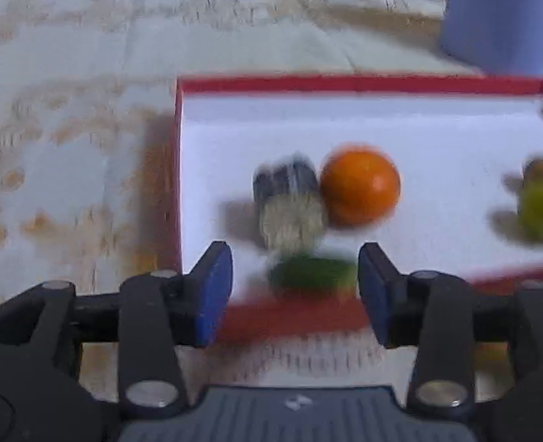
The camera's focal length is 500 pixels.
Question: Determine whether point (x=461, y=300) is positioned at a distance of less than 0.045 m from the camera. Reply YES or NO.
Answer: NO

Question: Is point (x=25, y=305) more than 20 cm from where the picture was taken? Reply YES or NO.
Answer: NO

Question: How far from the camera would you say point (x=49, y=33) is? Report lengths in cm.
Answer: 43.9 cm

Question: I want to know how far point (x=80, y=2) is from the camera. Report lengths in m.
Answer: 0.515 m

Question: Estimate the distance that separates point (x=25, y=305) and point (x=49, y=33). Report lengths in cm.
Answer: 44.0 cm

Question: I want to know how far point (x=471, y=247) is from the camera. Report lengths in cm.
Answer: 24.9 cm

